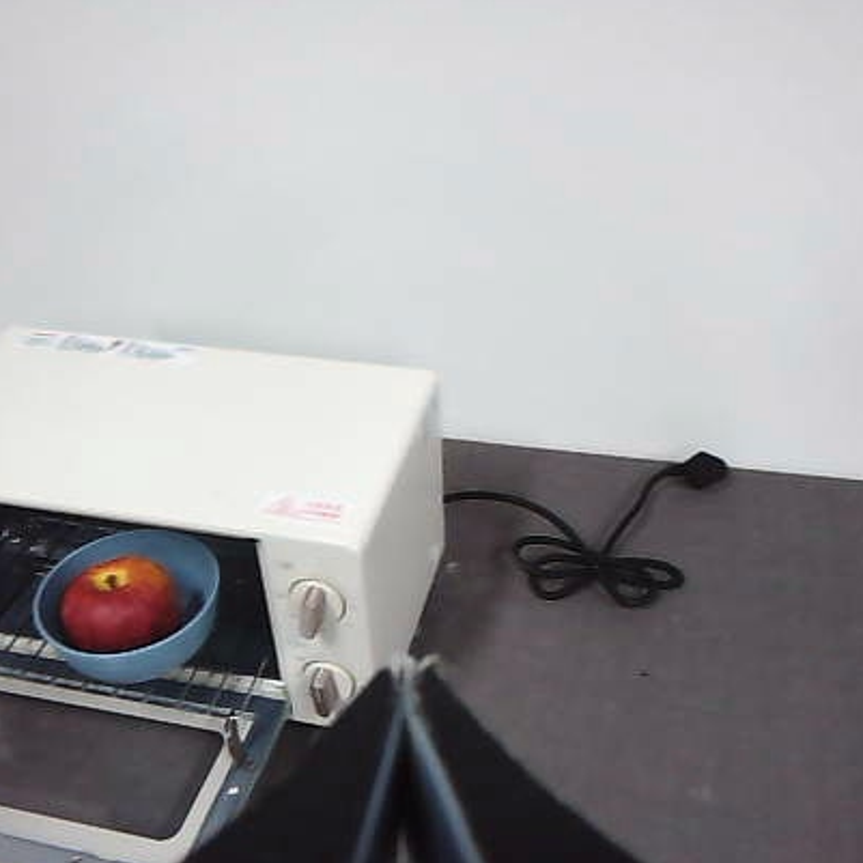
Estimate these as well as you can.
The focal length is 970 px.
Operator: Am I right that the apple located at <121, 605> is wider than 4 inches? Answer yes or no.
Robot: no
Operator: i need the depth for the blue bowl located at <188, 560>
Measure in inches. Answer in a sentence.
Robot: The depth of the blue bowl located at <188, 560> is 25 inches.
Operator: What's the straight distance from the blue bowl located at <188, 560> over to the apple located at <121, 605> (inches)? Answer in a sentence.
Robot: The distance of the blue bowl located at <188, 560> from the apple located at <121, 605> is about 2 inches.
